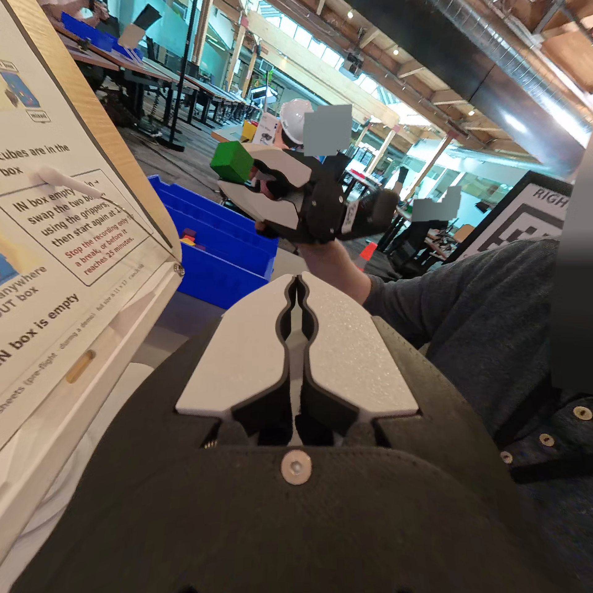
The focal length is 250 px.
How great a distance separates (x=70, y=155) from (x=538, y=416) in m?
0.47

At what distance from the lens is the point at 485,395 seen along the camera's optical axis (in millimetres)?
312

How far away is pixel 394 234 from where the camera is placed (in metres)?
4.21

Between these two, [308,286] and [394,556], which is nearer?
[394,556]

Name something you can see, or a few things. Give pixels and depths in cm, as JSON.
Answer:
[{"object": "blue box", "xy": [221, 244], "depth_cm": 58.1}, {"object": "instruction board", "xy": [64, 224], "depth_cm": 14.1}]

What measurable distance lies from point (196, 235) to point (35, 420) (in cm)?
51.9

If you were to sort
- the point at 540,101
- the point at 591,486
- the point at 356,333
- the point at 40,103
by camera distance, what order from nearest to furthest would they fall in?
the point at 356,333
the point at 40,103
the point at 591,486
the point at 540,101

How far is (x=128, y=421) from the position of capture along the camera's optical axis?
2.39 inches

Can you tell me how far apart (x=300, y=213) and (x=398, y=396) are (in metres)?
0.26

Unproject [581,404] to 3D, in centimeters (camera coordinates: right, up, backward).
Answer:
(27.7, -10.5, -24.2)

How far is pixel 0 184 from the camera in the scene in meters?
0.12

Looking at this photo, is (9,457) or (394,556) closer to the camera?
(394,556)

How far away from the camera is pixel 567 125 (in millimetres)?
3330

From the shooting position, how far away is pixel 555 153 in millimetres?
3824

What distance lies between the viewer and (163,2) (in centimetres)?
482.1

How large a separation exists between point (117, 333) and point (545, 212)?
890 mm

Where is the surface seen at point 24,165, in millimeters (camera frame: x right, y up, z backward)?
(-142, 69, -130)

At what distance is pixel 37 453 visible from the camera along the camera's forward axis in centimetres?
9.2
